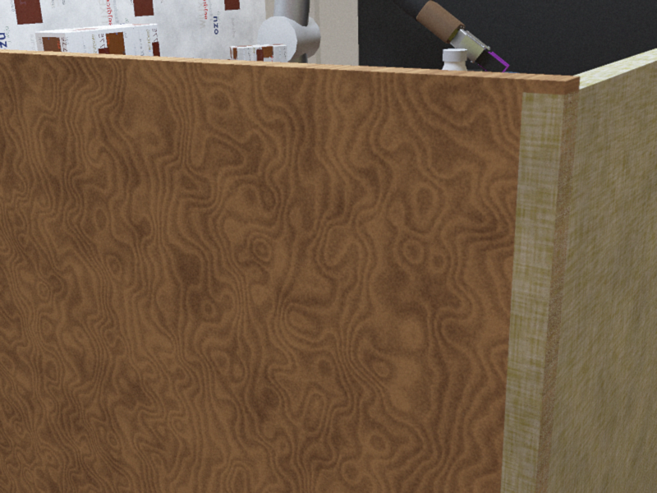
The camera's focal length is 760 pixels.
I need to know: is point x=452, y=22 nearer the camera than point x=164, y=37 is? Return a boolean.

true

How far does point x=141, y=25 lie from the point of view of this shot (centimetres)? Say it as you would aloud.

one hundred nine centimetres

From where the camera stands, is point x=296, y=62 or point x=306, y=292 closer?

point x=306, y=292

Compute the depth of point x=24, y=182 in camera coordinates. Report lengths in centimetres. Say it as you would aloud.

sixty-three centimetres

